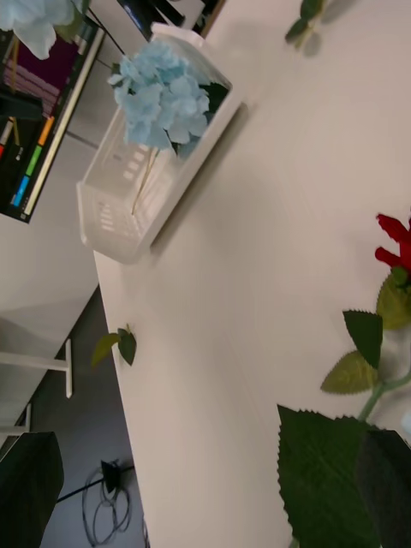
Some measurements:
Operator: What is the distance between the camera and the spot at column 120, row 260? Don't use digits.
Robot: Sixty centimetres
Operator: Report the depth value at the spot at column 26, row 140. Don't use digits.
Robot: One hundred sixty-nine centimetres
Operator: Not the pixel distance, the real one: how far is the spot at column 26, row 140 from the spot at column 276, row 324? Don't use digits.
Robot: One hundred eighty centimetres
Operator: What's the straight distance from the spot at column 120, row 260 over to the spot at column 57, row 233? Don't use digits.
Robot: Two hundred eleven centimetres
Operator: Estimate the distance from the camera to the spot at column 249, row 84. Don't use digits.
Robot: Fifty-three centimetres
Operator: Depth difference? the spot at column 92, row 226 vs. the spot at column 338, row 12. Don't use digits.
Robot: Twenty-two centimetres
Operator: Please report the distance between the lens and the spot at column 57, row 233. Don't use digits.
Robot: Two hundred forty-eight centimetres
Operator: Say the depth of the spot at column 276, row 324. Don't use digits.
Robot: Thirty-five centimetres
